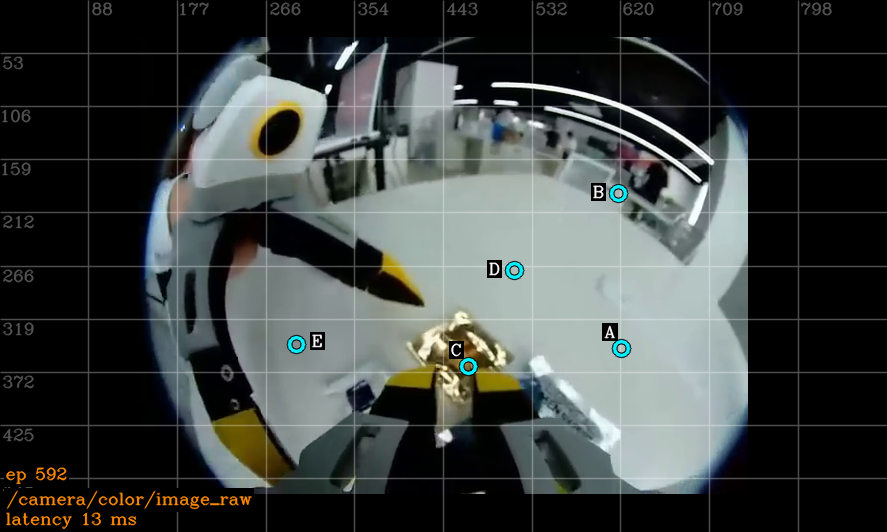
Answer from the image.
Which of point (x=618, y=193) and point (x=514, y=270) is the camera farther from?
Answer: Point (x=618, y=193) is the more distant one.
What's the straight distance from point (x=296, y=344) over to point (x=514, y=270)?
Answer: It comes to 0.25 metres.
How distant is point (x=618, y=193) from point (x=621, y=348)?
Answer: Around 2.03 metres, point to point.
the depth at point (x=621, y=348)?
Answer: 0.16 metres from the camera.
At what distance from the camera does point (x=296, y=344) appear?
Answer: 0.14 metres or so.
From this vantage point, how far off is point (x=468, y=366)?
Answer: 0.15 metres.
